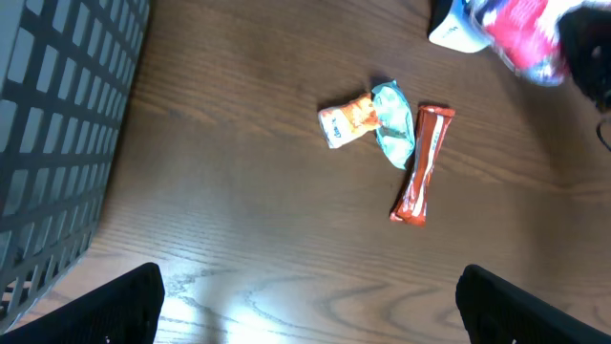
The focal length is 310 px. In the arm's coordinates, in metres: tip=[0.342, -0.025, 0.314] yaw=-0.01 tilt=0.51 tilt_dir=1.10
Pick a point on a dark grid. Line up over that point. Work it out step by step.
Dark grid: at (62, 124)
Spot straight below the gripper: (247, 197)
Gap right in the picture: about -0.133 m
Gap up in the picture: about 0.065 m
Picture right, in the arm's axes = (cos(yaw), sin(yaw)) = (cos(-0.01), sin(-0.01)) = (1.000, -0.010)
Picture up, in the arm's axes = (-sin(yaw), cos(yaw)) = (0.010, 1.000)
Move = gap right * picture right + gap up * picture up = -0.133 * (1.000, -0.010) + 0.065 * (0.010, 1.000) = (-0.132, 0.066) m
Target = tip + move = (0.342, -0.025) + (-0.132, 0.066) = (0.210, 0.041) m
Length of the move = sqrt((-0.132)^2 + 0.066^2) = 0.148 m
Lined up before the move (within 0.02 m)? 0.148 >= 0.02, so no
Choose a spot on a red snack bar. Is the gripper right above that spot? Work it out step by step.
Red snack bar: at (435, 116)
Spot straight below the gripper: (247, 197)
Gap right in the picture: about 0.265 m
Gap up in the picture: about 0.117 m
Picture right, in the arm's axes = (cos(yaw), sin(yaw)) = (cos(-0.01), sin(-0.01)) = (1.000, -0.010)
Picture up, in the arm's axes = (-sin(yaw), cos(yaw)) = (0.010, 1.000)
Move = gap right * picture right + gap up * picture up = 0.265 * (1.000, -0.010) + 0.117 * (0.010, 1.000) = (0.266, 0.114) m
Target = tip + move = (0.342, -0.025) + (0.266, 0.114) = (0.608, 0.089) m
Length of the move = sqrt(0.266^2 + 0.114^2) = 0.289 m
Lined up (within 0.02 m)? 0.289 >= 0.02, so no
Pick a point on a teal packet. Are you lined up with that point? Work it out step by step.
Teal packet: at (395, 132)
Spot straight below the gripper: (247, 197)
Gap right in the picture: about 0.190 m
Gap up in the picture: about 0.088 m
Picture right, in the arm's axes = (cos(yaw), sin(yaw)) = (cos(-0.01), sin(-0.01)) = (1.000, -0.010)
Picture up, in the arm's axes = (-sin(yaw), cos(yaw)) = (0.010, 1.000)
Move = gap right * picture right + gap up * picture up = 0.190 * (1.000, -0.010) + 0.088 * (0.010, 1.000) = (0.191, 0.086) m
Target = tip + move = (0.342, -0.025) + (0.191, 0.086) = (0.533, 0.061) m
Length of the move = sqrt(0.191^2 + 0.086^2) = 0.209 m
Lined up (within 0.02 m)? 0.209 >= 0.02, so no
